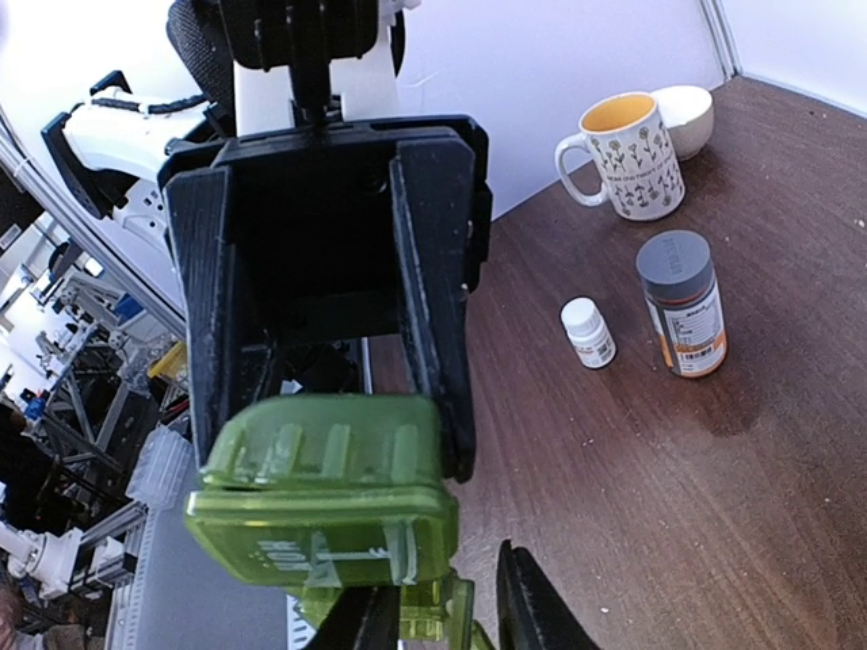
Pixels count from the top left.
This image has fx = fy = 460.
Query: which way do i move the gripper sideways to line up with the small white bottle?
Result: right
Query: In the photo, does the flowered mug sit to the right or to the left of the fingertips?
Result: right
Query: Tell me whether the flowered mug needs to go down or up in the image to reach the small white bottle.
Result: down
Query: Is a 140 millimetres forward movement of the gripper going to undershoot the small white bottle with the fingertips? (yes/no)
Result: yes
